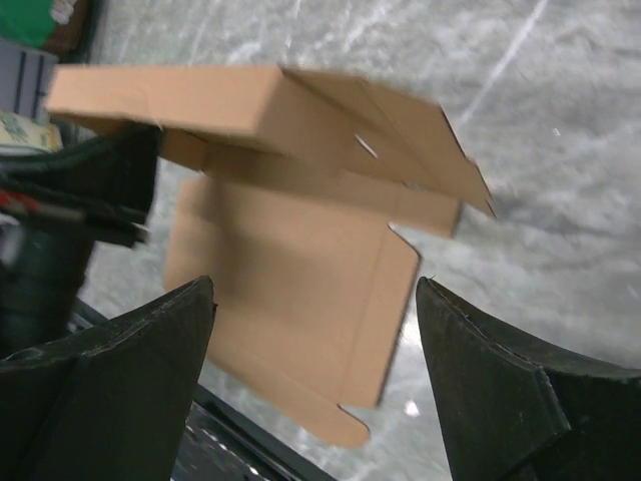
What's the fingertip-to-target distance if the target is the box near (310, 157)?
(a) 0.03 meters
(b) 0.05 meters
(b) 0.05 meters
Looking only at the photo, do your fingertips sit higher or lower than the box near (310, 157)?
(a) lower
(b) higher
(a) lower
